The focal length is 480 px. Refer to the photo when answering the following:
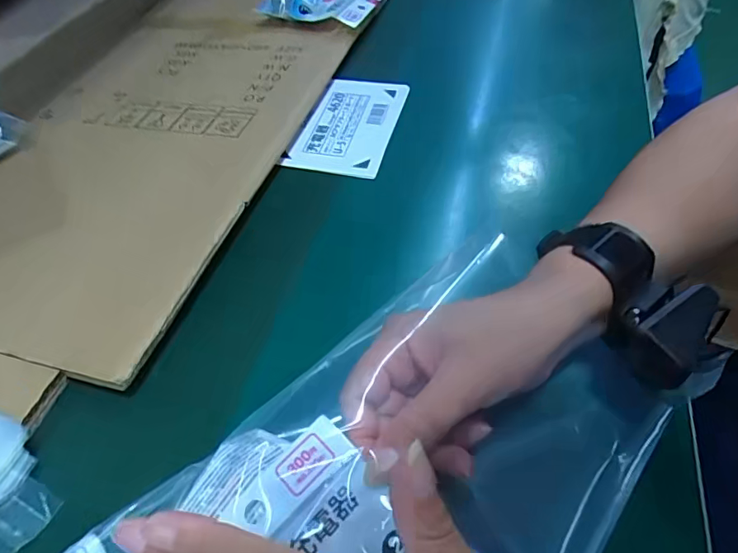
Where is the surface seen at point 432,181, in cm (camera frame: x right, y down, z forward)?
(17.6, -26.0, 132.1)

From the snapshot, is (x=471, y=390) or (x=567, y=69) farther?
(x=567, y=69)

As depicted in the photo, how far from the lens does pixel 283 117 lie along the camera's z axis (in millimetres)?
483

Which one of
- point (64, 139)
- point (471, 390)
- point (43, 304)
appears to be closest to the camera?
point (471, 390)

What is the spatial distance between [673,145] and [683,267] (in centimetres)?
7.9

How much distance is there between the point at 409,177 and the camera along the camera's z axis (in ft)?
4.114

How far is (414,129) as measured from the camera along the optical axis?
115.7 centimetres

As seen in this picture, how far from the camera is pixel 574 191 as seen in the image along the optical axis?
4.218 feet

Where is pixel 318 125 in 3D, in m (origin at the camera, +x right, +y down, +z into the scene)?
(-0.050, -0.149, 0.475)

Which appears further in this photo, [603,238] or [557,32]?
[557,32]

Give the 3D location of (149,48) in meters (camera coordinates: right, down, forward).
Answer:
(-0.268, -0.278, 0.585)

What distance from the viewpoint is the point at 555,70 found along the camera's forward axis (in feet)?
3.191

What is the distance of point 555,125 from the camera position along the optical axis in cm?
114.7

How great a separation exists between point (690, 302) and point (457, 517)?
0.170 metres

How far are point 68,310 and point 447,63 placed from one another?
855 millimetres

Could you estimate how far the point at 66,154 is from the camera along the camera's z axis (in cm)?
45.8

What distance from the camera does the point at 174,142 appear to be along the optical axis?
0.450 metres

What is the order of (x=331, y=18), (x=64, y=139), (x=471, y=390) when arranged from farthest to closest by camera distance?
(x=331, y=18), (x=64, y=139), (x=471, y=390)

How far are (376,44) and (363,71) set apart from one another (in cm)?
6.8

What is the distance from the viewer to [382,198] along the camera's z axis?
1234 mm

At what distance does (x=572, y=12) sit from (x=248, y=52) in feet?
1.785

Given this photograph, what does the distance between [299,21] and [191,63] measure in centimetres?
13.9

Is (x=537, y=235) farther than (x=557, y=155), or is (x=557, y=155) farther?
(x=537, y=235)
